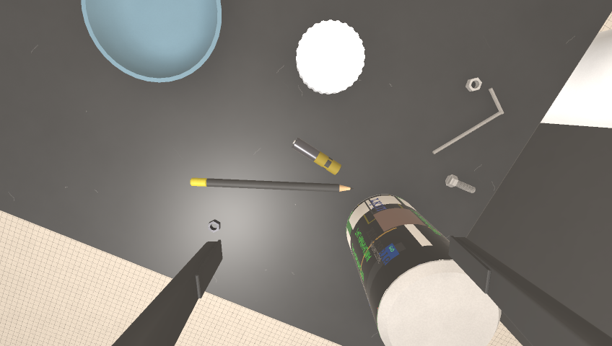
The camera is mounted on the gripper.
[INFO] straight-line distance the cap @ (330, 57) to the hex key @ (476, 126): 139 mm
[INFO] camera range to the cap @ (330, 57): 217 mm
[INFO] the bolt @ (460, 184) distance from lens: 255 mm
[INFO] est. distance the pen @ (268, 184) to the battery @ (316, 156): 49 mm
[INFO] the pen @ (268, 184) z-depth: 253 mm
